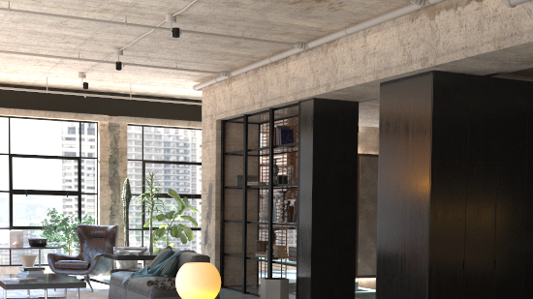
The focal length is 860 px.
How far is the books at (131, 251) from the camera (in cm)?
1162.6
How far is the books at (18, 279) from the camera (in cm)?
1024.9
